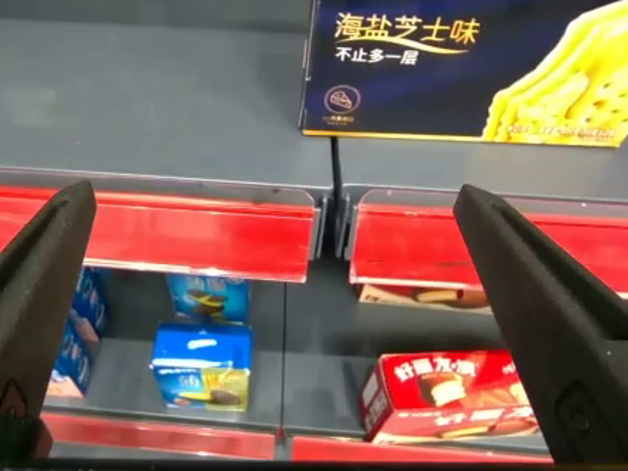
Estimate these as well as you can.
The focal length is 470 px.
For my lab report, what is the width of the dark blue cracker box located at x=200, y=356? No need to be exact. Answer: 4 in, roughly.
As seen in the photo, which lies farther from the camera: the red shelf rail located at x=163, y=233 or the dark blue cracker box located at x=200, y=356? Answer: The dark blue cracker box is further.
